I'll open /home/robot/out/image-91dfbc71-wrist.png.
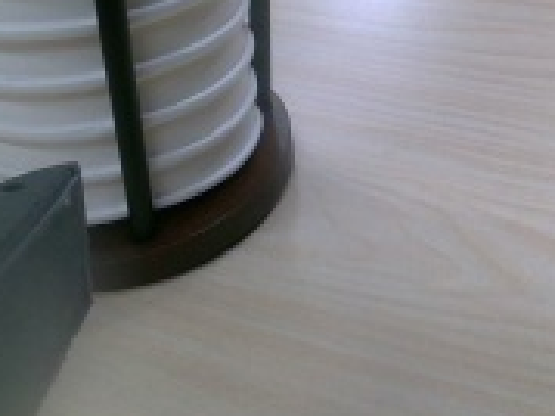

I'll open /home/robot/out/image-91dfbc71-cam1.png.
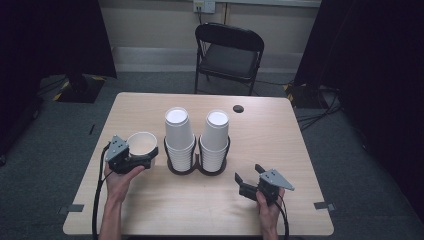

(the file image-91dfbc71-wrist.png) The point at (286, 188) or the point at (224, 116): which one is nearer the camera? The point at (224, 116)
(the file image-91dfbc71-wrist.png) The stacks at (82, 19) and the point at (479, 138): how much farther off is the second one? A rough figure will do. 3 inches
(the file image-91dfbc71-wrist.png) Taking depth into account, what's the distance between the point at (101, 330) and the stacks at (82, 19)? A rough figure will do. 3 inches
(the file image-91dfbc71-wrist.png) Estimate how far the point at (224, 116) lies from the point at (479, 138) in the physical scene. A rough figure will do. 4 inches
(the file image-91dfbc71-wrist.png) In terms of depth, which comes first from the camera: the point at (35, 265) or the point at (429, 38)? The point at (35, 265)
